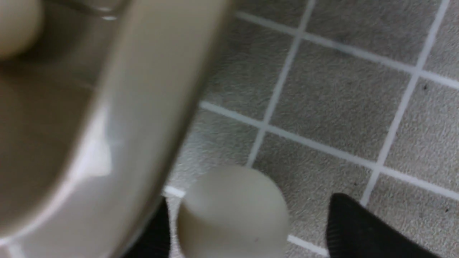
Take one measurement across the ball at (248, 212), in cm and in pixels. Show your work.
Real size ~ 3.7 cm
Edge pixels: (178, 212), (287, 212)
Apparent size = 287 - 178 = 109 px
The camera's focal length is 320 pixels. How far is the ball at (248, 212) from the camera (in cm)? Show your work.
Distance = focal length * real size / apparent size = 320 * 3.7 / 109 = 10.9 cm
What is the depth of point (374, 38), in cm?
13.2
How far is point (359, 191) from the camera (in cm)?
13.4
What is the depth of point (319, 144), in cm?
13.6
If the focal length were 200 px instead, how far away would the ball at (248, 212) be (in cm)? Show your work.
Distance = focal length * real size / apparent size = 200 * 3.7 / 109 = 6.8 cm
